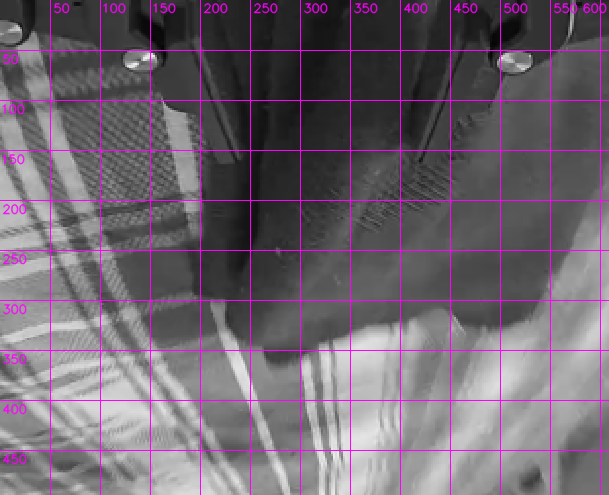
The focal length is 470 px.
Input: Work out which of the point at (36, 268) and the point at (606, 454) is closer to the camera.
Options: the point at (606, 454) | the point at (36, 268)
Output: the point at (36, 268)
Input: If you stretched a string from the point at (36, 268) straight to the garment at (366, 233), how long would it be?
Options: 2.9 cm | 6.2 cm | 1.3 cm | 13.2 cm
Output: 13.2 cm
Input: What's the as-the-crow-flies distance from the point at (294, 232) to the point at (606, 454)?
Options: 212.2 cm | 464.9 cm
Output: 212.2 cm
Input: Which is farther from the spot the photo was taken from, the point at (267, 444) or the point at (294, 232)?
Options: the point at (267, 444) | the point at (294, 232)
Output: the point at (267, 444)
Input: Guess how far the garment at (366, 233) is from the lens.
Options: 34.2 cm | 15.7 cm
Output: 15.7 cm
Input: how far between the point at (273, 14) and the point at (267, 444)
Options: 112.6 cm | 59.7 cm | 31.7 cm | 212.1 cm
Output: 31.7 cm
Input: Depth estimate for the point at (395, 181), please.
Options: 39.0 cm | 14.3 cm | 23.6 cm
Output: 14.3 cm
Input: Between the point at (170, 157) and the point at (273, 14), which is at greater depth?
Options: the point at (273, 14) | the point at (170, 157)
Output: the point at (170, 157)
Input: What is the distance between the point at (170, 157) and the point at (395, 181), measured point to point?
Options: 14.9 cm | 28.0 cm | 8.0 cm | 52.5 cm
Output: 8.0 cm
